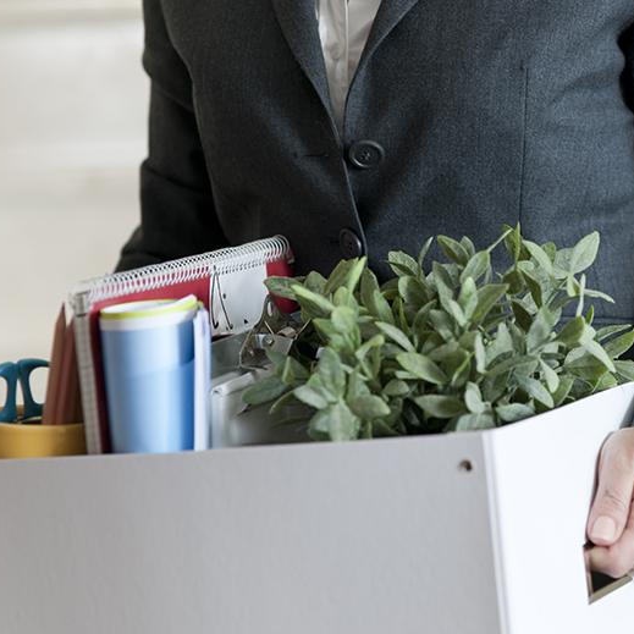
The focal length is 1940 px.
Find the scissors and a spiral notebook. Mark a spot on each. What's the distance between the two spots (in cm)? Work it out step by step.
Scissors: pixel (12, 380), depth ≈ 113.0 cm
Spiral notebook: pixel (172, 282), depth ≈ 113.9 cm
Offset in the image plane ≈ 10.8 cm
Depth offset = 113.9 - 113.0 = 0.9 cm
Total distance = sqrt(offset in the image plane^2 + depth offset^2) = sqrt(10.8^2 + 0.9^2) = 10.8 cm
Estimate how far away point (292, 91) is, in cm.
133.6
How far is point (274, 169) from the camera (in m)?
1.35
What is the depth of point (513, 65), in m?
1.29
